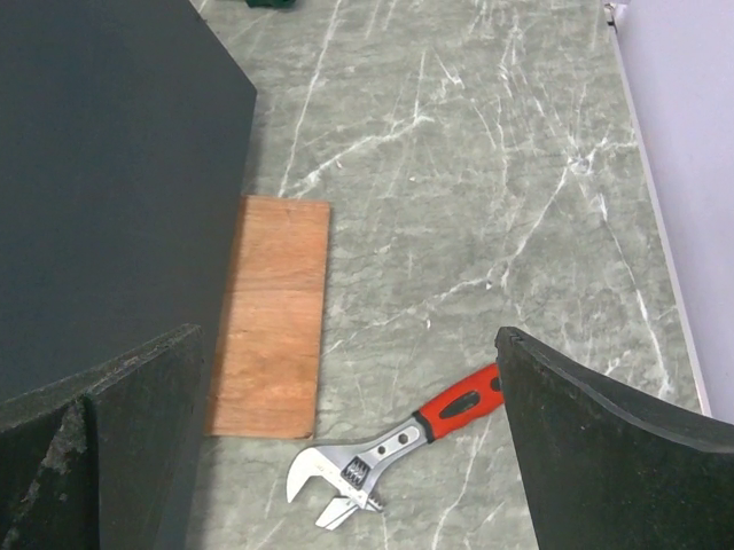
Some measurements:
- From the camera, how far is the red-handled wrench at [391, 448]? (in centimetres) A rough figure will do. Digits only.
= 42
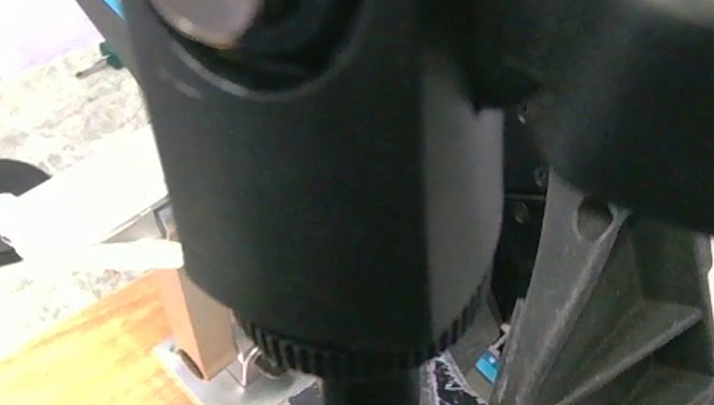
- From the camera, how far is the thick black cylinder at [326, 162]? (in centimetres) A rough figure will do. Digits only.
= 6
